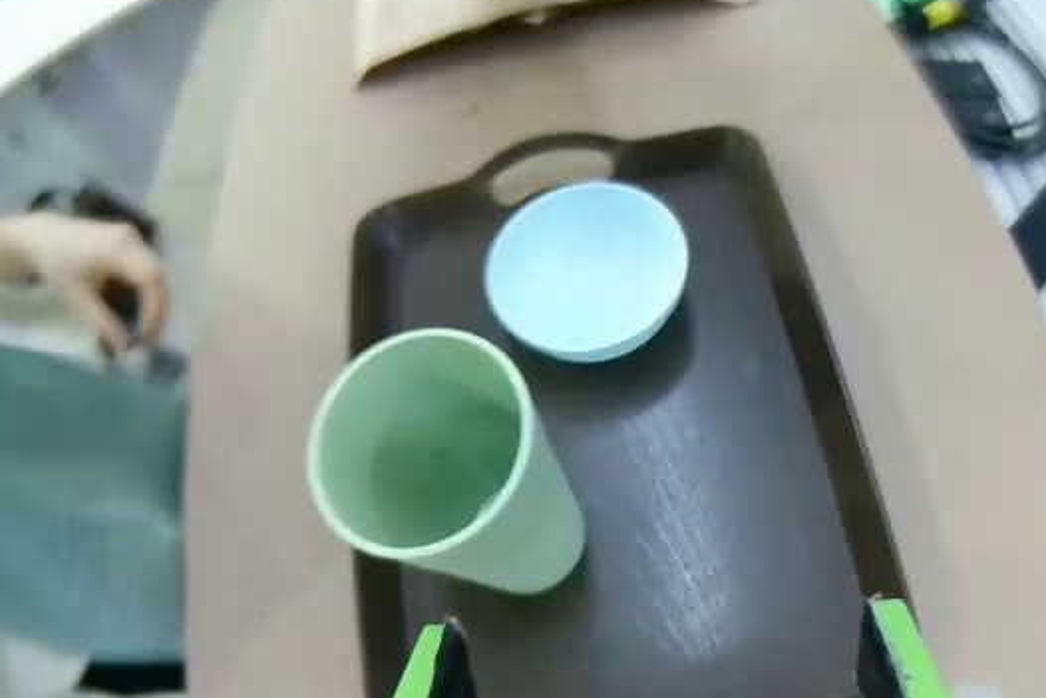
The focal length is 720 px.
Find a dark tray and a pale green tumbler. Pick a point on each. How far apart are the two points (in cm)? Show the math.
Dark tray: at (702, 621), depth: about 36.4 cm
Pale green tumbler: at (432, 464), depth: about 33.6 cm
Gap in the image plane: about 15.8 cm
Depth gap = 36.4 - 33.6 = 2.8 cm
Total distance = sqrt(gap in the image plane^2 + depth gap^2) = sqrt(15.8^2 + 2.8^2) = 16.0 cm
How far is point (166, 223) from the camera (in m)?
1.748
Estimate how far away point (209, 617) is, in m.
0.399
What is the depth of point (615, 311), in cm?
39.0
